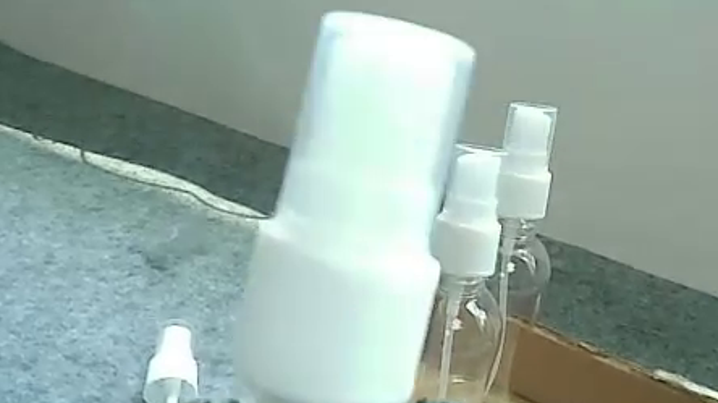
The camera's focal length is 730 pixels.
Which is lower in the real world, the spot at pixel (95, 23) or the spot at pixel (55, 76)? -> the spot at pixel (55, 76)
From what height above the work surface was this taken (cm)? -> 24.1 cm
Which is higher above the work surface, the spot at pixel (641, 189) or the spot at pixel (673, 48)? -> the spot at pixel (673, 48)
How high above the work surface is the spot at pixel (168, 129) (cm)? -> 0.0 cm
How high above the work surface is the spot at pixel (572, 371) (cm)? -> 2.8 cm
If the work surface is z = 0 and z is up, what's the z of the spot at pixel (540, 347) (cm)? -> 3.3 cm
